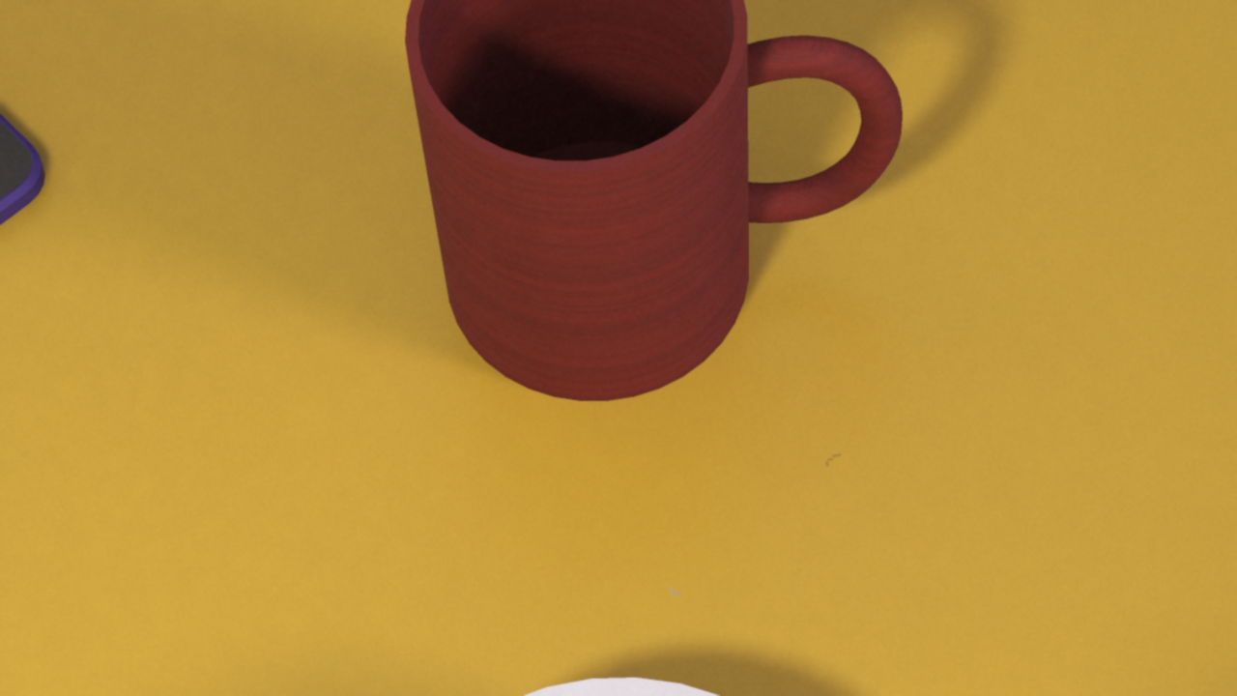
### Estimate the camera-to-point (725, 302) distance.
769 millimeters

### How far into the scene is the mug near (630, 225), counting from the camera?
708 millimeters

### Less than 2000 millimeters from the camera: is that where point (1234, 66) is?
Yes

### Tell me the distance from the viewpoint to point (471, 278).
750 millimeters

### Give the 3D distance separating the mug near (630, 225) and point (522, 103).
89 millimeters

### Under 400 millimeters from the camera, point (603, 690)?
No

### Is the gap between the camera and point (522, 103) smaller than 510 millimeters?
No

